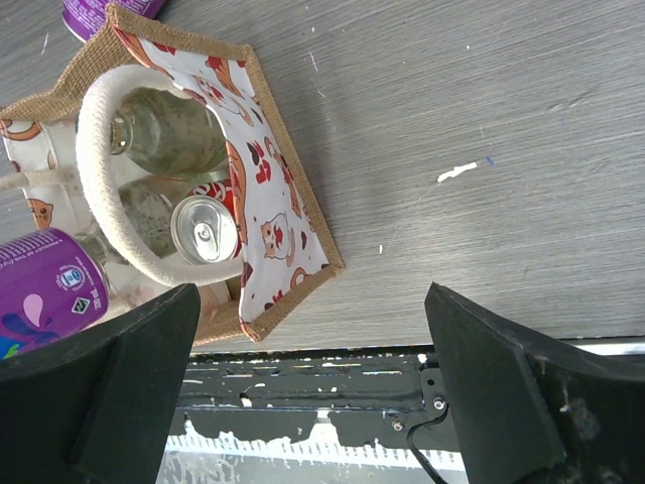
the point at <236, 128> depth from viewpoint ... 245 millimeters
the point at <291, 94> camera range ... 348 millimeters
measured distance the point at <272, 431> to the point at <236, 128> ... 352 millimeters
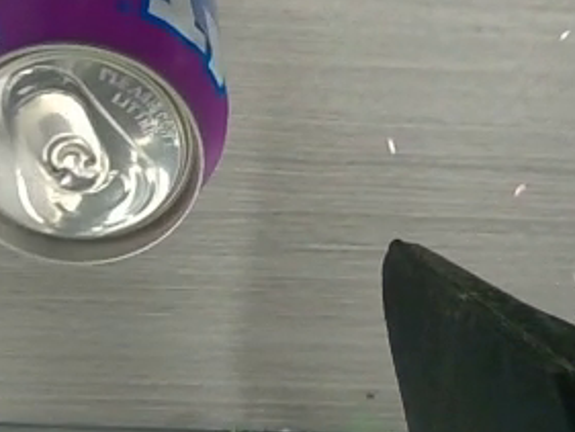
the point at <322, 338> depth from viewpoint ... 366 millimeters
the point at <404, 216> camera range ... 326 millimeters
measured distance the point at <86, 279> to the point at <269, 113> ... 107 millimeters
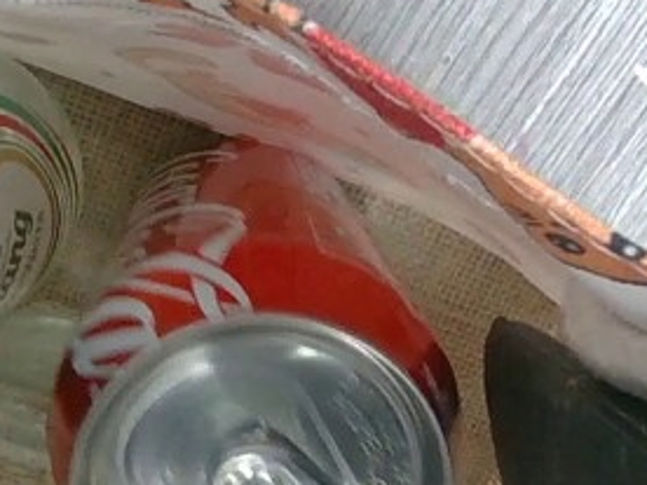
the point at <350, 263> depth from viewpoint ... 137 millimeters
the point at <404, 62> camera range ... 231 millimeters
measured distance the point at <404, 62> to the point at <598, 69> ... 49 millimeters
